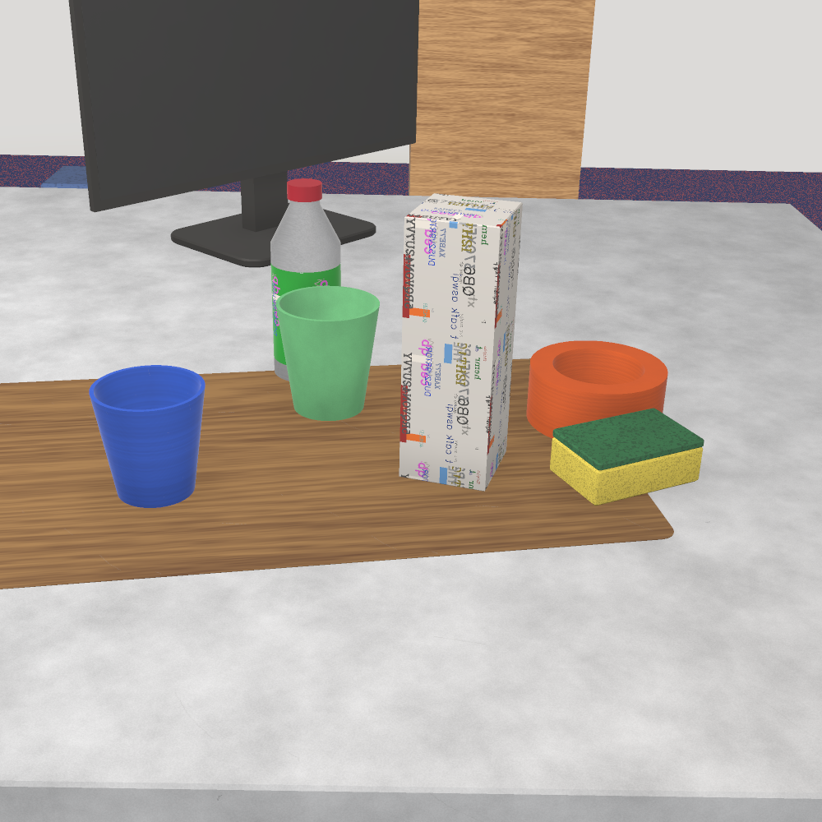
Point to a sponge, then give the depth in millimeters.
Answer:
(625, 455), 812 millimeters

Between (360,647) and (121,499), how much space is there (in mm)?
244

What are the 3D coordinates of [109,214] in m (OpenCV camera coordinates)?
(-0.398, -0.259, 1.480)

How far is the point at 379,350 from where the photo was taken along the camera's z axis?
42.38 inches

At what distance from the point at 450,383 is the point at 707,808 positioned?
0.347 m

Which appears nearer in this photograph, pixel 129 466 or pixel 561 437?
pixel 129 466

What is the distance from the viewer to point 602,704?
0.619 metres

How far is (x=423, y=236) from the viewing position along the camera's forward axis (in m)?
0.764

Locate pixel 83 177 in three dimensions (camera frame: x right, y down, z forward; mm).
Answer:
(-893, -635, 3053)

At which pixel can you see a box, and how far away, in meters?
(458, 338), 0.787 meters

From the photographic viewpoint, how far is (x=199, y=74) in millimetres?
1243

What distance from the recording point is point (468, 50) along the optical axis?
8.495 ft

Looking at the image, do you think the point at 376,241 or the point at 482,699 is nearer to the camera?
the point at 482,699

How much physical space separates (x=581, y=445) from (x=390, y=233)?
673 millimetres

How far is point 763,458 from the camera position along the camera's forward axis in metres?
0.891

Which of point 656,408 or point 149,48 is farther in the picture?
point 149,48

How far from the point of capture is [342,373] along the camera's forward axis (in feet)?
2.990

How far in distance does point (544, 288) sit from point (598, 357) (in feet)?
0.985

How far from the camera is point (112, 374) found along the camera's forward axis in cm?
80.8
